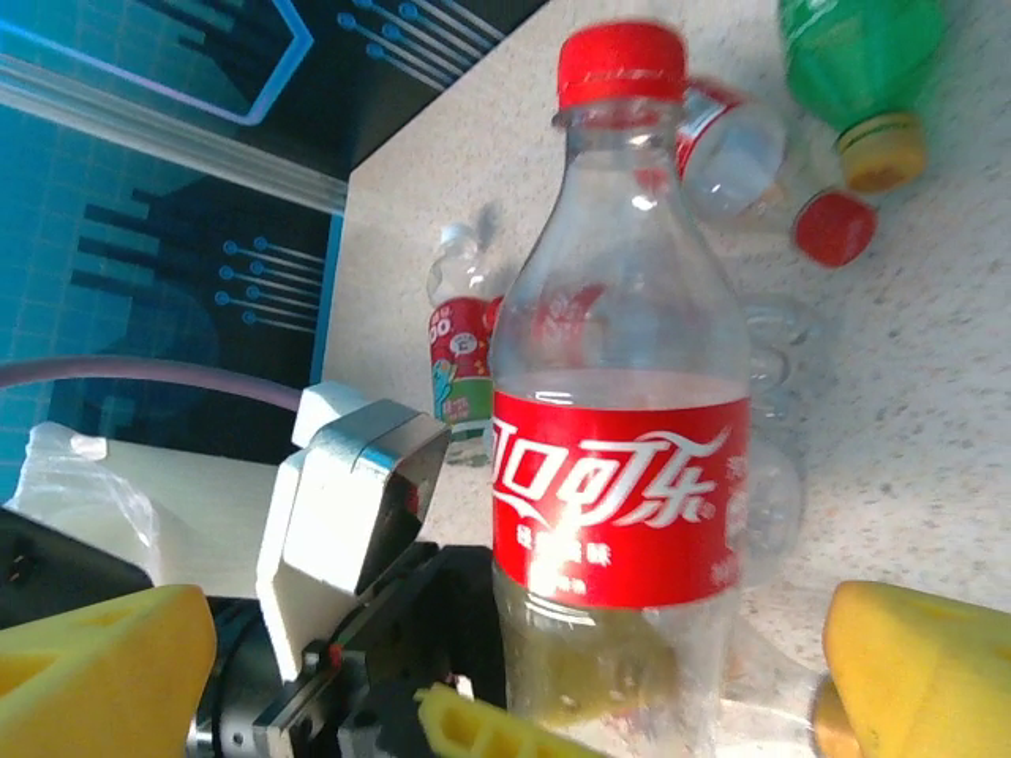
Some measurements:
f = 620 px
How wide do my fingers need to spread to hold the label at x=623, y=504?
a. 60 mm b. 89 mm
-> a
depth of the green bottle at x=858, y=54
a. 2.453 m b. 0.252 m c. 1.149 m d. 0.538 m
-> b
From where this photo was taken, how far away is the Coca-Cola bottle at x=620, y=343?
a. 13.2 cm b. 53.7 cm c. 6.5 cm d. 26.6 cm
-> a
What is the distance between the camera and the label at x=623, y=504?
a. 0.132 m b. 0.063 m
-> a
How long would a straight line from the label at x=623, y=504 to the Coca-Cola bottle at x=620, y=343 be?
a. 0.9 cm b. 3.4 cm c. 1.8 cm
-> b
